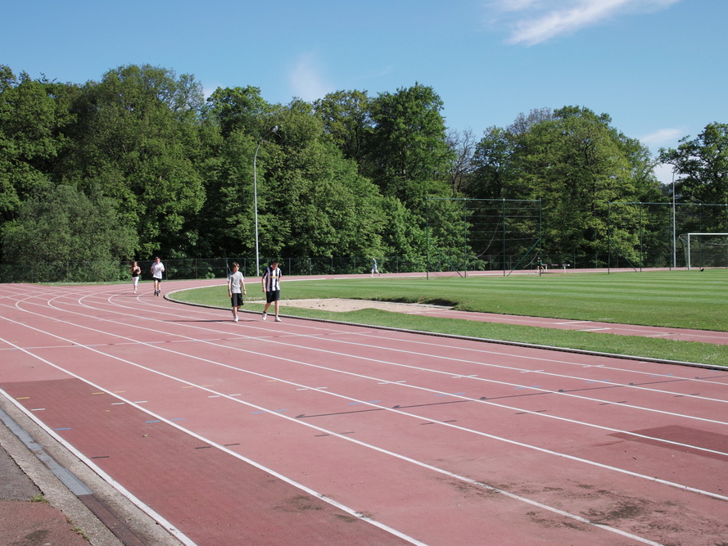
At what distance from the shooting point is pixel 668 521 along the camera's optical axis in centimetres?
542

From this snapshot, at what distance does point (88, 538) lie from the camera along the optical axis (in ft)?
16.3

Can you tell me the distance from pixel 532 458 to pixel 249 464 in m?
2.80

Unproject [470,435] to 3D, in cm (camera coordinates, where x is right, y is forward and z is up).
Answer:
(120, 809, -183)

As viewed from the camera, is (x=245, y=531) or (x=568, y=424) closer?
(x=245, y=531)

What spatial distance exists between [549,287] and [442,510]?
1275 inches

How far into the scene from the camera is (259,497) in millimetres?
5988

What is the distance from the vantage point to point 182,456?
7.20 metres

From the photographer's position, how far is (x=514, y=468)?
22.4 ft

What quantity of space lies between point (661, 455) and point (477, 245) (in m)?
53.6

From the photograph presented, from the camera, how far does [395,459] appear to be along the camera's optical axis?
7.14 metres

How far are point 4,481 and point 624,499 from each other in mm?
5265

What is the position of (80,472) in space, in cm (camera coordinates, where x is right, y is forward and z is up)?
(-263, 660, -185)

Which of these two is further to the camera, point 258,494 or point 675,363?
point 675,363

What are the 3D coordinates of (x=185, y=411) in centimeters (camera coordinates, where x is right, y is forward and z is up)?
(-234, 933, -181)

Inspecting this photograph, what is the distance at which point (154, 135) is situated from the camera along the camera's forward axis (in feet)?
197

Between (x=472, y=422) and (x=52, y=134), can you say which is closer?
(x=472, y=422)

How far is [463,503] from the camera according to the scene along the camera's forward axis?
586 centimetres

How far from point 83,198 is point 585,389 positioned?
1964 inches

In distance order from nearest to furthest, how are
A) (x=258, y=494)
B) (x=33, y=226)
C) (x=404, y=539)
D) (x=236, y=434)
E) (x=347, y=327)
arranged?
(x=404, y=539) → (x=258, y=494) → (x=236, y=434) → (x=347, y=327) → (x=33, y=226)

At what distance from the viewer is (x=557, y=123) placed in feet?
253

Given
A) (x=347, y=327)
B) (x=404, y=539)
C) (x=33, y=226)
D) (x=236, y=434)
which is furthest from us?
(x=33, y=226)

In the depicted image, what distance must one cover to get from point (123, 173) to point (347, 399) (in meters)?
54.4
